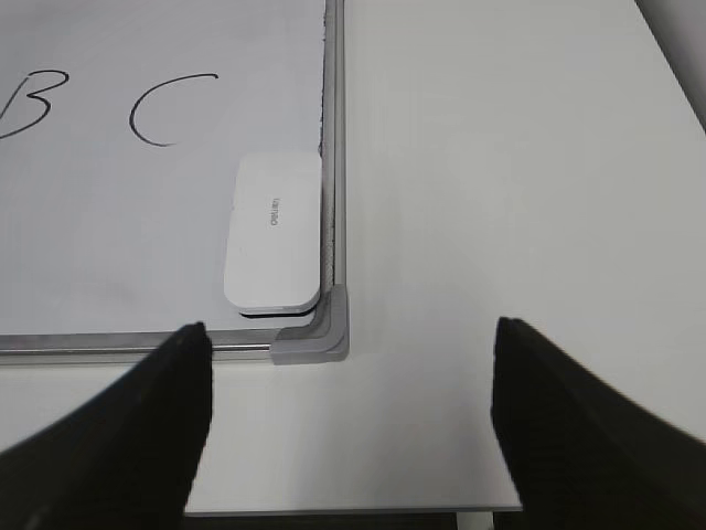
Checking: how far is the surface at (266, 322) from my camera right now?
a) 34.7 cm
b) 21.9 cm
a
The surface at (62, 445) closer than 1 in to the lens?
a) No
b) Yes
a
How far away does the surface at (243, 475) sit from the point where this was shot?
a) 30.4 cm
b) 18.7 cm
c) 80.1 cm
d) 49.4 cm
a
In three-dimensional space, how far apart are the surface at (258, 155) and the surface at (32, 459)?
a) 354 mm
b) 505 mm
a
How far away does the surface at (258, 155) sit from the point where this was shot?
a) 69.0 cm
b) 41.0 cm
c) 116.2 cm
b
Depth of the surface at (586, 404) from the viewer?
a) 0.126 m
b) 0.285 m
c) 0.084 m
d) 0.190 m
c
